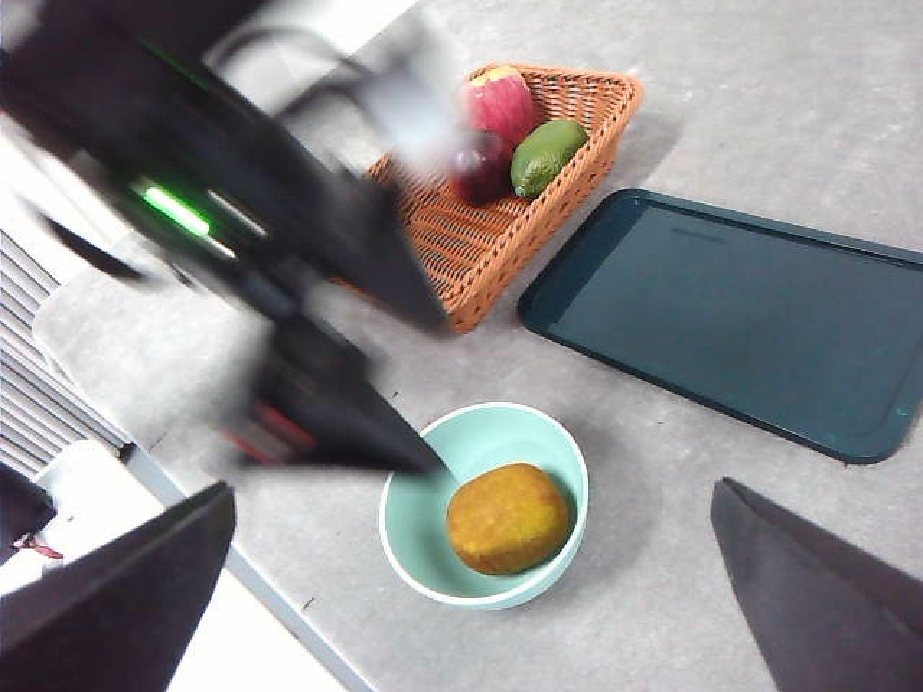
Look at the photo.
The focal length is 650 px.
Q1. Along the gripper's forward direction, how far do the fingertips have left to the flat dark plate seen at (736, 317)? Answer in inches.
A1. 12.5 in more.

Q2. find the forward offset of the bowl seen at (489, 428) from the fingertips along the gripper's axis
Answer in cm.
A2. 26.6 cm in the pointing direction.

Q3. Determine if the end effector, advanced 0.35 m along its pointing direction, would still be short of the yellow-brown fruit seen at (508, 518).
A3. No.

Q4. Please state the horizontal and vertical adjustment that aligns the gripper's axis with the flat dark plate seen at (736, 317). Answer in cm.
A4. The in-plane displacement from the gripper axis to the flat dark plate seen at (736, 317) amounts to 17.9 cm right and 7.2 cm down.

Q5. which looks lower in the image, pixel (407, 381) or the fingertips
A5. The fingertips are lower in the image.

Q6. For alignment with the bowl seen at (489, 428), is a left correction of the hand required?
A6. No.

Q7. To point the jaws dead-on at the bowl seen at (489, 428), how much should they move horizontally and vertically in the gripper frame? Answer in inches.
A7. The sideways and vertical offset from the gripper's axis to the bowl seen at (489, 428) is 0.4 in right and 5.1 in down.

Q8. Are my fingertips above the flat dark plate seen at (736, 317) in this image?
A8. No.

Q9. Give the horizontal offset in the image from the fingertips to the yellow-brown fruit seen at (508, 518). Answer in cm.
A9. Roughly 1.9 cm right.

